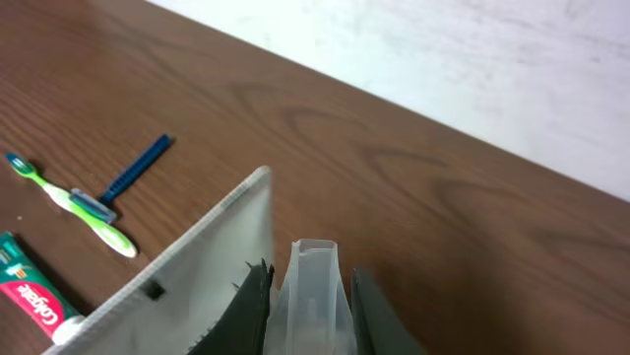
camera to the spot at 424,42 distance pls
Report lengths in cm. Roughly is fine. That's 36 cm.
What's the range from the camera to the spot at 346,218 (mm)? About 319 mm.
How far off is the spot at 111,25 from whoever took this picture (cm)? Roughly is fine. 52 cm.
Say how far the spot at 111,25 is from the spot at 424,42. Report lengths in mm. Straight line: 493 mm.
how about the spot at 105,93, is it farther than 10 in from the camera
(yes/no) Yes
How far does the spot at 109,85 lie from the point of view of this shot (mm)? I'd say 425 mm.
